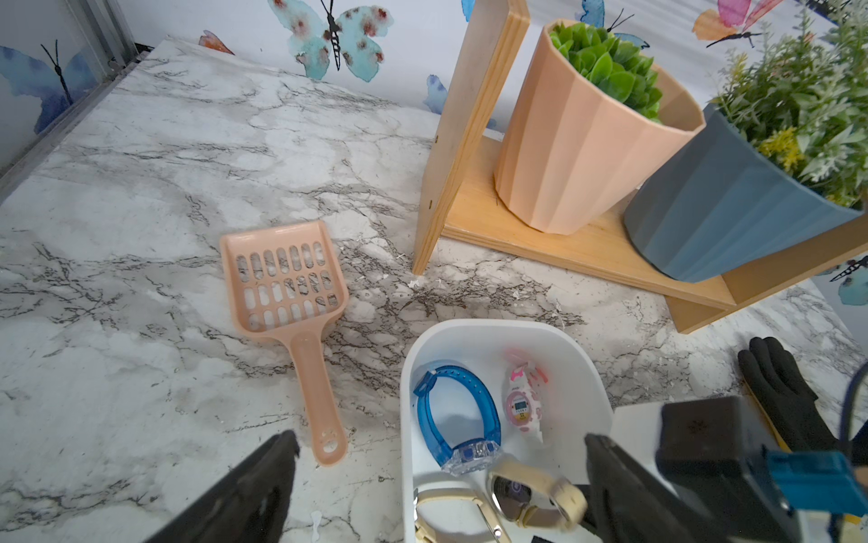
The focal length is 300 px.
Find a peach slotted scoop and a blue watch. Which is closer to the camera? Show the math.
Peach slotted scoop: at (281, 268), depth ≈ 28.6 cm
Blue watch: at (474, 455), depth ≈ 21.6 cm
Comparison: 21.6 < 28.6
Answer: blue watch
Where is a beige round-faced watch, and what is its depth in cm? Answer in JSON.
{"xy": [468, 492], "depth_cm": 21.8}
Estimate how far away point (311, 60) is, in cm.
44.0
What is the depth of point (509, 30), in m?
0.15
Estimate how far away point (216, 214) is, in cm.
29.4
